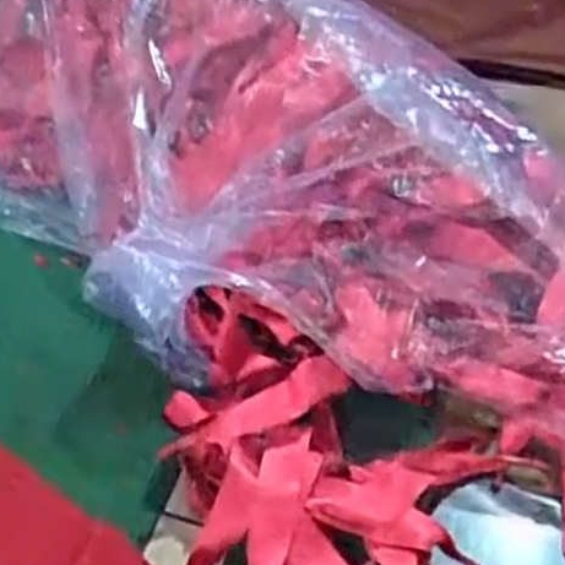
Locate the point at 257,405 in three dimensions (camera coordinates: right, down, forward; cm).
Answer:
(-1.2, 5.9, 45.4)

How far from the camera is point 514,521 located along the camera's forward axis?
47.3 centimetres

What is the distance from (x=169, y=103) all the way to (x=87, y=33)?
0.10m

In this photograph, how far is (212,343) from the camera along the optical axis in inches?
19.70

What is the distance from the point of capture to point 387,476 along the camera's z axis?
0.45 metres

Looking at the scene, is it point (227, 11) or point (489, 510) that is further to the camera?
point (227, 11)

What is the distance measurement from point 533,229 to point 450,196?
2.13 inches

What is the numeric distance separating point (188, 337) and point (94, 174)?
0.14 m

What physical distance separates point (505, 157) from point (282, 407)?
19.4 cm

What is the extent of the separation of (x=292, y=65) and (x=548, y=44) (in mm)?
720

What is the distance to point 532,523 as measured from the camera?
471 millimetres

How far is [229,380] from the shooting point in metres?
0.51

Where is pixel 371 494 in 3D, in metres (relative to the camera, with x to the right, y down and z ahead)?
(0.043, 0.101, 0.449)

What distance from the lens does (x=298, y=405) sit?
1.498 feet

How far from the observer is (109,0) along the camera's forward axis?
1.919 ft

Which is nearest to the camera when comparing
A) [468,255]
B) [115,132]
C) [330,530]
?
[330,530]

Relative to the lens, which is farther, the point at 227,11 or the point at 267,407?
the point at 227,11

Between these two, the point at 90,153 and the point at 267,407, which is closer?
the point at 267,407

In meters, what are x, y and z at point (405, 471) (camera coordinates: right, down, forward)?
(0.059, 0.091, 0.454)

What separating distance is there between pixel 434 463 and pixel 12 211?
333 millimetres

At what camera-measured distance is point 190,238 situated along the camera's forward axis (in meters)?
0.47

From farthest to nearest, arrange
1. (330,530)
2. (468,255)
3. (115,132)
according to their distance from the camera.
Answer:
(115,132), (468,255), (330,530)

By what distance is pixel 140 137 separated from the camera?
56.0cm
